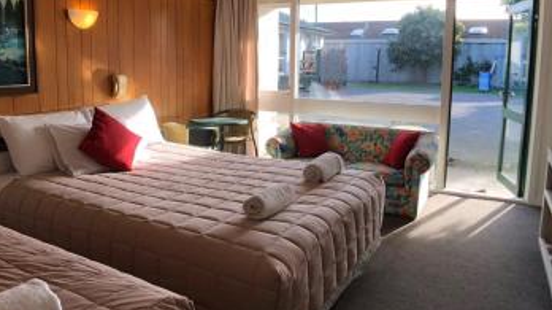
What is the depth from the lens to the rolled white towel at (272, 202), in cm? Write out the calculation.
Edges: (243, 215), (294, 188)
True size across the line of sight: about 27.7 cm
Size in pixels = sqrt((294 - 243)^2 + (215 - 188)^2) = 58 px
Focal length: about 460 px
Depth = focal length * true size / size in pixels = 460 * 27.7 / 58 = 219.7 cm
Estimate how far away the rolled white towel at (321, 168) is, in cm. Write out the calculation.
Edges: (303, 179), (342, 158)
True size across the line of sight: about 27.1 cm
Size in pixels = sqrt((342 - 303)^2 + (179 - 158)^2) = 44 px
Depth = focal length * true size / size in pixels = 460 * 27.1 / 44 = 283.3 cm
